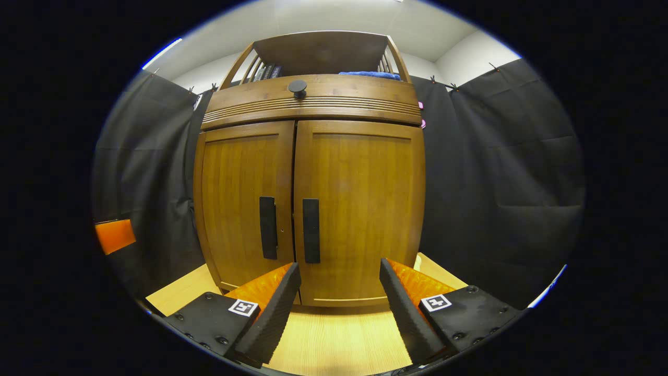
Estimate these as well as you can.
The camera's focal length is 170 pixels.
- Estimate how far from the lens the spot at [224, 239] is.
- 34.0cm
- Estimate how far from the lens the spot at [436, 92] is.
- 91.2cm
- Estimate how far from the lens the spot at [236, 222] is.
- 33.9cm
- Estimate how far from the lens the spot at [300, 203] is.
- 34.3cm
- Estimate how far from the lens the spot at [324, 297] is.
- 37.2cm
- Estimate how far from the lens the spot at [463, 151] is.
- 91.7cm
